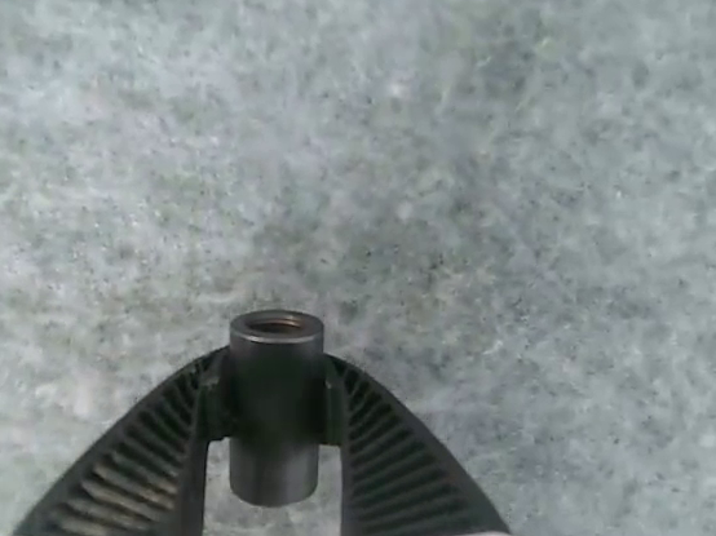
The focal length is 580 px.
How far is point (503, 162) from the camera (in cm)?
13.7
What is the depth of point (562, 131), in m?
0.14
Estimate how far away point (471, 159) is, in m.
0.14
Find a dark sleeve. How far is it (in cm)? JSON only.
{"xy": [275, 403], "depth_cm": 11.4}
